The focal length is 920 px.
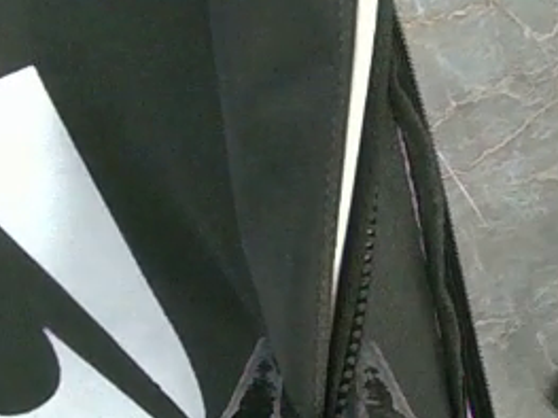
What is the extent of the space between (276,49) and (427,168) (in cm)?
14.4

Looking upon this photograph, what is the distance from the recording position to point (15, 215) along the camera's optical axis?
0.706ft

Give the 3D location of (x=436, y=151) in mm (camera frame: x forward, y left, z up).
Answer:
(263, -45, 16)

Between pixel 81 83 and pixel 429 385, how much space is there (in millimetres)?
123

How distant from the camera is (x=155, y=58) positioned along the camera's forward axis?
0.226m

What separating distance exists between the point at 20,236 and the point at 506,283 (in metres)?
0.137

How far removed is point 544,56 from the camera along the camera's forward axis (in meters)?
0.281

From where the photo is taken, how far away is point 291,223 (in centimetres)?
11.6

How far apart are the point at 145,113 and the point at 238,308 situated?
0.172 ft

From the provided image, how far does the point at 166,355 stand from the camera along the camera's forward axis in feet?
0.723

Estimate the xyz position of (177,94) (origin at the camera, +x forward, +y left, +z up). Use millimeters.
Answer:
(227, 24, 28)

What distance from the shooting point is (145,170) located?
0.735 ft

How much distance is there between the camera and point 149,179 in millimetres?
224

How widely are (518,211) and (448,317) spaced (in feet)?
0.133

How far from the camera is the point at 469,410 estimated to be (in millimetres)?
256

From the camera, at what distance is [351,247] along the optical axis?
0.110 meters

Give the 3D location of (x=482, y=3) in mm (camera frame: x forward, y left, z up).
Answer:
(276, -62, 62)
